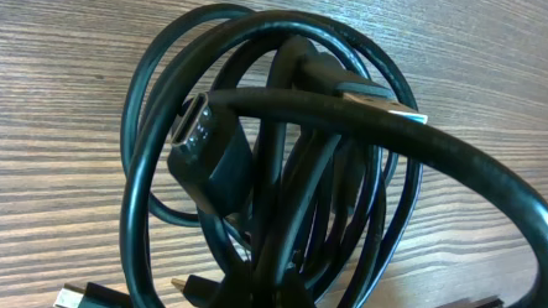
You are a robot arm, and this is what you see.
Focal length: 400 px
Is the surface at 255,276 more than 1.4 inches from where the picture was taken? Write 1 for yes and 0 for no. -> 1
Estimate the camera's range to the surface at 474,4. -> Its depth is about 10.2 inches.
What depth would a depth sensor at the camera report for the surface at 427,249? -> Roughly 14.5 inches.
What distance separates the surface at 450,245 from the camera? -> Maybe 15.2 inches.
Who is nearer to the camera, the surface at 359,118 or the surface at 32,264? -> The surface at 359,118 is closest.
